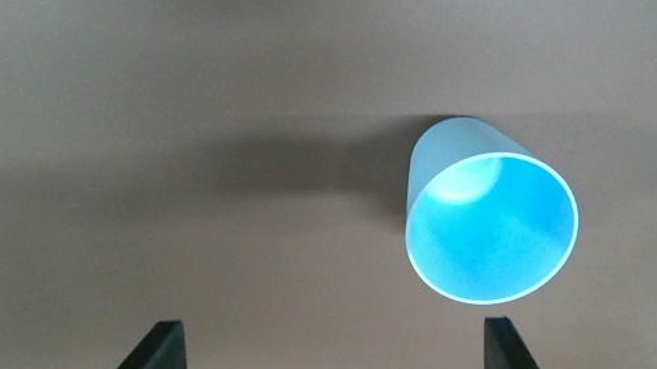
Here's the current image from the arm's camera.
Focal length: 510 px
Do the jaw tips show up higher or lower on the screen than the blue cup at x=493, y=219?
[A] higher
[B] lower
[B]
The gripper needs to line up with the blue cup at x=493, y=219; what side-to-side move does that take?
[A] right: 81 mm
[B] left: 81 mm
[A]
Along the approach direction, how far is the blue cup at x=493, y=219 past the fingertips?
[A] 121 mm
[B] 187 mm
[A]
